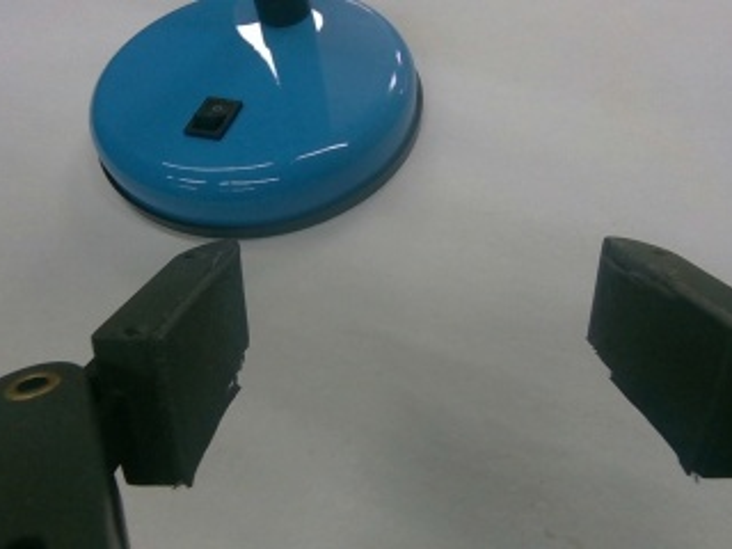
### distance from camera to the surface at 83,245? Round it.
20 centimetres

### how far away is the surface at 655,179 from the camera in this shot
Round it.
20 centimetres

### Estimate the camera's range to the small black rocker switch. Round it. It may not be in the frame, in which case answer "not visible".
19 centimetres

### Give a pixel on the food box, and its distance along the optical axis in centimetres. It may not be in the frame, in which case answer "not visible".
not visible

